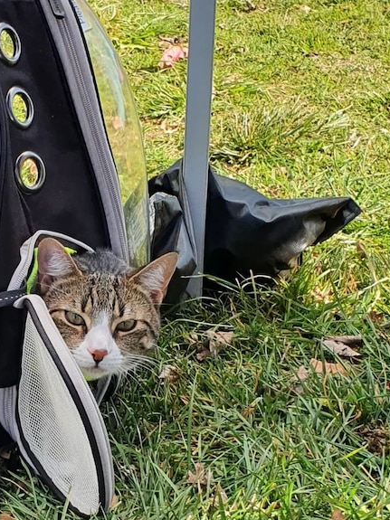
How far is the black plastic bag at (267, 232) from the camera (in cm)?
144.2
